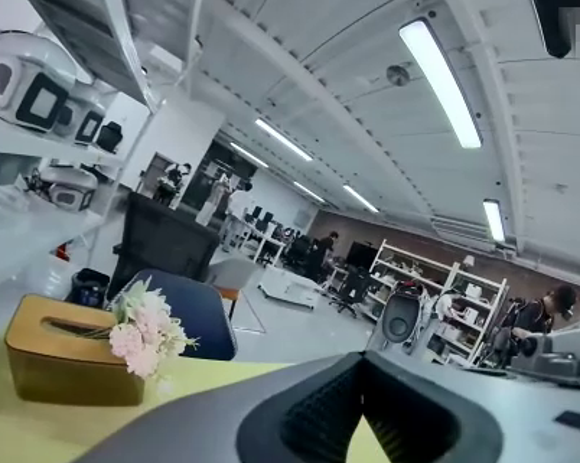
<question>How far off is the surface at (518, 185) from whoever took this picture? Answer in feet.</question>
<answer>Approximately 5.2 ft</answer>
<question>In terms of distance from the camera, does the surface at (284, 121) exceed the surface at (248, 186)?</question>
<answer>No</answer>
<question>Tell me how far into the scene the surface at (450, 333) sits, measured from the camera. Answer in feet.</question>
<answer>Approximately 9.8 ft</answer>
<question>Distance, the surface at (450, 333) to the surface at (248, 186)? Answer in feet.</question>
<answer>Approximately 16.4 ft</answer>
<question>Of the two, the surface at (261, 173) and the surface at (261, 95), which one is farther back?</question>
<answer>The surface at (261, 173)</answer>
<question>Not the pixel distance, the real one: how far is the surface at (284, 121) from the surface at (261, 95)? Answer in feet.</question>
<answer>Approximately 2.2 ft</answer>
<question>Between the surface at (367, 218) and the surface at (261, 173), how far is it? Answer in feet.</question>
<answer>Approximately 8.4 ft</answer>
